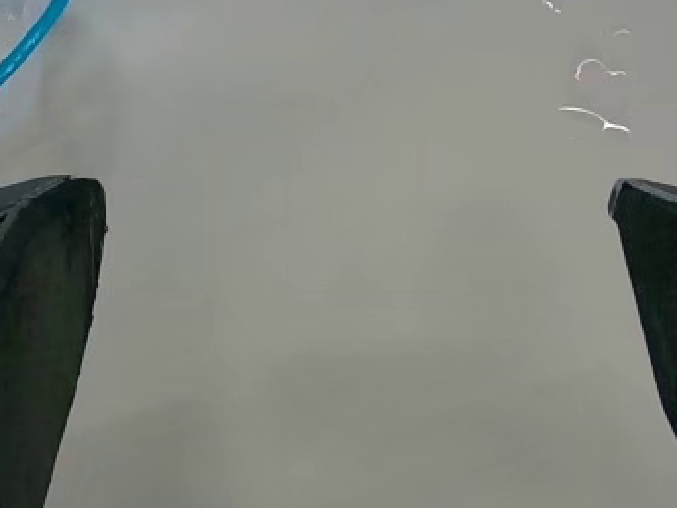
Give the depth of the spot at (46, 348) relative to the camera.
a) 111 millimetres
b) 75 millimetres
b
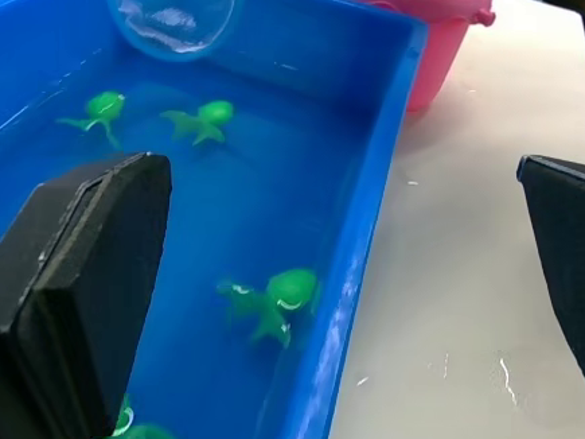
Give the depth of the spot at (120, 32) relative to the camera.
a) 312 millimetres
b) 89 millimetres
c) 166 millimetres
a
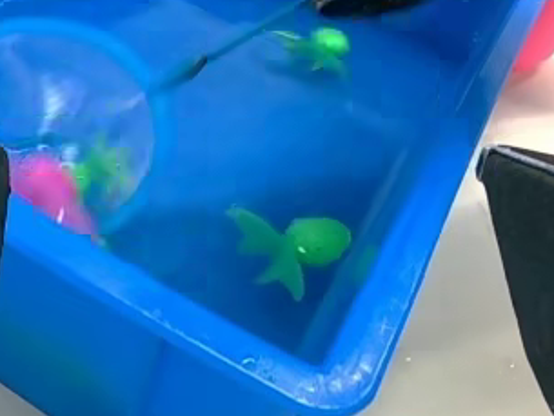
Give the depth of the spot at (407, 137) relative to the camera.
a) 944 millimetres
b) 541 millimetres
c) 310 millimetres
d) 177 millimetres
c
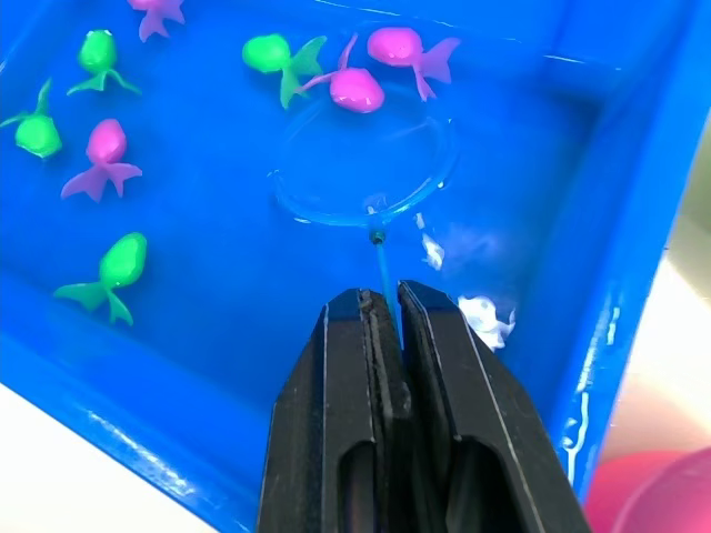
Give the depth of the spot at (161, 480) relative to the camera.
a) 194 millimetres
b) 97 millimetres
b
